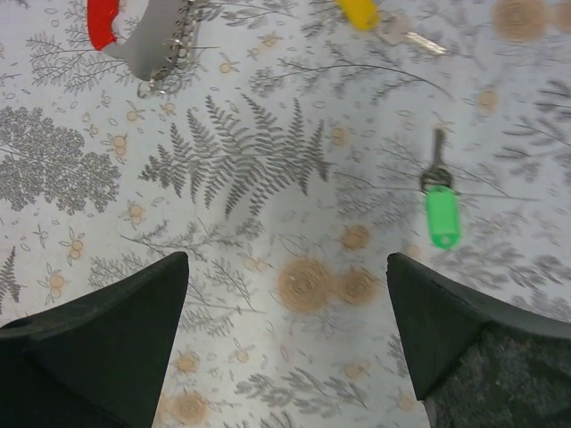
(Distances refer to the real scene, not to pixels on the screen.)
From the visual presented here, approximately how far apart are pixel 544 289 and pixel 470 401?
23.6cm

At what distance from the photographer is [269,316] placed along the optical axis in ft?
0.922

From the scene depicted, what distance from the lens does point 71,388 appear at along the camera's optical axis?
7.1 centimetres

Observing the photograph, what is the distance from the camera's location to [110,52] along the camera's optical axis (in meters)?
0.291

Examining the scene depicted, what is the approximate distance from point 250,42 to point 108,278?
0.229m

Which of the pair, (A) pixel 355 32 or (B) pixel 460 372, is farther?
(A) pixel 355 32

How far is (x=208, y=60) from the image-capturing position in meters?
0.284

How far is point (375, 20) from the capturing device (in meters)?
0.270

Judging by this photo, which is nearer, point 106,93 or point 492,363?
point 492,363

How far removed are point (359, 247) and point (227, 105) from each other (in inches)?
6.13

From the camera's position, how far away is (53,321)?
7.5 centimetres

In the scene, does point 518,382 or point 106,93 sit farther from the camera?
point 106,93

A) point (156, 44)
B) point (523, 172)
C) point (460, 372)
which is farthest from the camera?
point (156, 44)

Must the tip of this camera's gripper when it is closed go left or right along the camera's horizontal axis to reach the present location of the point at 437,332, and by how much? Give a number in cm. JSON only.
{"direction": "right", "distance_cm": 4.4}

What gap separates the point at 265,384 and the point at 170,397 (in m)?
0.081

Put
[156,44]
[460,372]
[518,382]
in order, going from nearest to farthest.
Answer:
1. [518,382]
2. [460,372]
3. [156,44]

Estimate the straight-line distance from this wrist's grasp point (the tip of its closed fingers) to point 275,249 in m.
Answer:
0.132

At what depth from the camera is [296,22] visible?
0.278m

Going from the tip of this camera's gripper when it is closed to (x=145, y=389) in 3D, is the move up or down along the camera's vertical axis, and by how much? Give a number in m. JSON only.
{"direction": "down", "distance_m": 0.035}

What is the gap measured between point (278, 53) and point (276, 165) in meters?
0.091

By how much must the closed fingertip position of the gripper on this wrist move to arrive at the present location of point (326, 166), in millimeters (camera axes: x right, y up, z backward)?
(31, 59, -127)

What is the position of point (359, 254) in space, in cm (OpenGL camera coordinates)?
(5.6, -2.9, -27.5)

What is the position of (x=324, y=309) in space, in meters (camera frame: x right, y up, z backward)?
(0.028, -0.073, -0.277)

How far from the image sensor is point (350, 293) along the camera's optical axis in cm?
27.5

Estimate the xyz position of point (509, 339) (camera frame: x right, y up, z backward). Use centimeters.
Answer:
(4.3, -2.4, -6.7)

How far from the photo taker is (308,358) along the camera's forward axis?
0.278m

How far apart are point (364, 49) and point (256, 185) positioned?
0.137m
